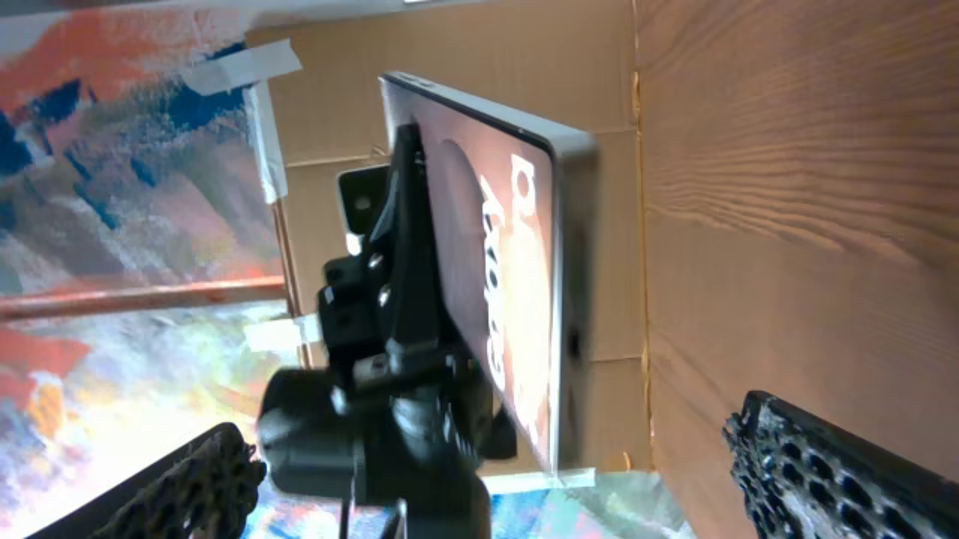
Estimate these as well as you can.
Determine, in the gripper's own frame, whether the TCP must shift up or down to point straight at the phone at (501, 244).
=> up
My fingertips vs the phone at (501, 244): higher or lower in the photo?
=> lower
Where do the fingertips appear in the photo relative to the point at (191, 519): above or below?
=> above
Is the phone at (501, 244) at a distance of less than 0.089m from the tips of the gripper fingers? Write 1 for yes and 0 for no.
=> 1
